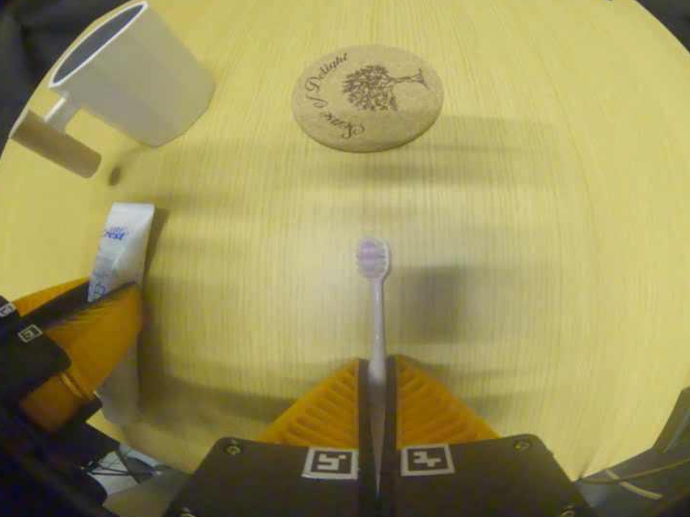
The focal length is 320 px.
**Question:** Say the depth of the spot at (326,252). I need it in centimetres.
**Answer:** 17.4

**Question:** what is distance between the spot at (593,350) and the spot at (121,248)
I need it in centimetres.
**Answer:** 30.1

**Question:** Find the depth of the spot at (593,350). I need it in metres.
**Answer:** 0.138

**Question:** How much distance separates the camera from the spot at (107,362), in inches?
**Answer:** 5.1

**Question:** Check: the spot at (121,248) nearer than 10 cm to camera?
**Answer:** nope

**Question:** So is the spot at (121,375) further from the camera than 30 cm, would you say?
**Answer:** nope

